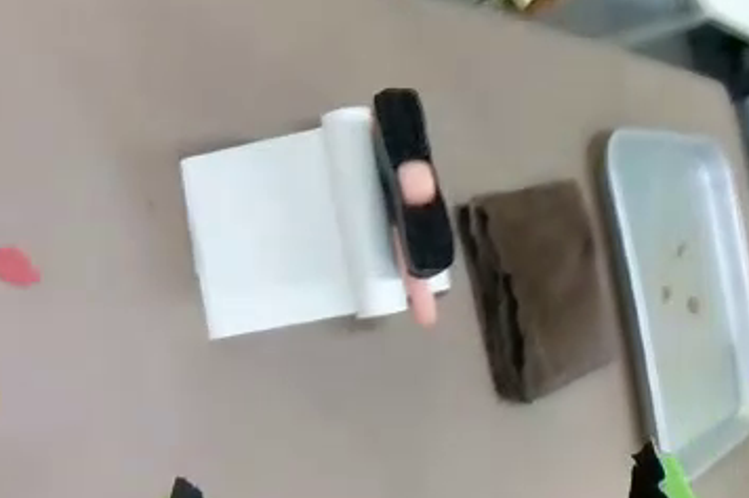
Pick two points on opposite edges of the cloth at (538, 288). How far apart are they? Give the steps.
Physical span ~ 16.4 cm
Endpoints: (517, 192), (561, 387)
Span in pixels = sqrt((561 - 517)**2 + (387 - 192)**2) = 200 px
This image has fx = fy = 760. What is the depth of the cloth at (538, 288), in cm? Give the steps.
Distance from the camera = focal length * physical span / span in pixels = 760 * 16.4 / 200 = 62.3 cm
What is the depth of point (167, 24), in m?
0.41
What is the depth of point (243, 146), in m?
0.41
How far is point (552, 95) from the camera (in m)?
0.68
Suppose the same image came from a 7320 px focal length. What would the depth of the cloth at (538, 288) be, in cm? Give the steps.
Distance from the camera = focal length * physical span / span in pixels = 7320 * 16.4 / 200 = 600.2 cm
